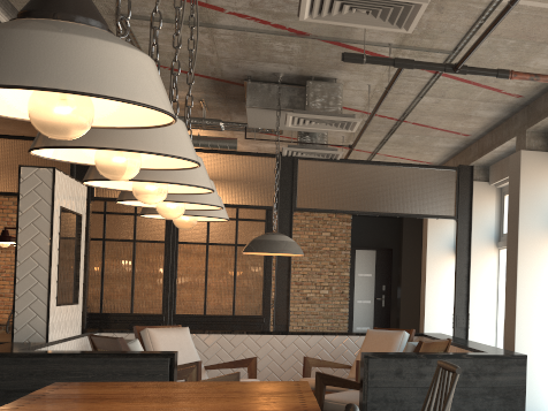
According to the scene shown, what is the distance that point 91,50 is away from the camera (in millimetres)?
1737

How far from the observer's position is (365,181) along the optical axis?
36.4 ft

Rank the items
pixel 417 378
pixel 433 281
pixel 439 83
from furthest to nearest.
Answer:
pixel 433 281 > pixel 439 83 > pixel 417 378

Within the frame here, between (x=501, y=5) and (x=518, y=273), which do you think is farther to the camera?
(x=518, y=273)

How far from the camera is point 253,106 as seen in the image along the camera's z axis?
9.11 m

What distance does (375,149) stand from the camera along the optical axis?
12751mm

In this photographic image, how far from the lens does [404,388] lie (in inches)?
266

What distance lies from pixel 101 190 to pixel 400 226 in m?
7.84

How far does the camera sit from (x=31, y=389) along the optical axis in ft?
22.1

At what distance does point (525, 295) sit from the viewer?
29.5 ft

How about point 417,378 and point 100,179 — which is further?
point 417,378

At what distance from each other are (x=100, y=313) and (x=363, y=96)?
4.35 meters

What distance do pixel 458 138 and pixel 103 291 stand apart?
4341 millimetres

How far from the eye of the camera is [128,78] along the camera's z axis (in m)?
1.75

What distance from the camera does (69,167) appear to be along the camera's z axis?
11084 millimetres

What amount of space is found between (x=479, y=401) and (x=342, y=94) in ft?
10.4

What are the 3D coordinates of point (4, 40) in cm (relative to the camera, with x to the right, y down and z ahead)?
(-39, -25, 173)

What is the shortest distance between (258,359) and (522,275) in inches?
112

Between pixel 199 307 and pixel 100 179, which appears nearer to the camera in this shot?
pixel 100 179

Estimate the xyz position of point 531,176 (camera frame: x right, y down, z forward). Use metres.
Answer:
(2.38, -0.31, 9.09)

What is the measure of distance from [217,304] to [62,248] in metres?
3.82

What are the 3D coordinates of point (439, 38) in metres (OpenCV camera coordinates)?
(1.15, -1.22, 7.04)

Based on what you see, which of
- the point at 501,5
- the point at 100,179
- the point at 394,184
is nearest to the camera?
the point at 100,179
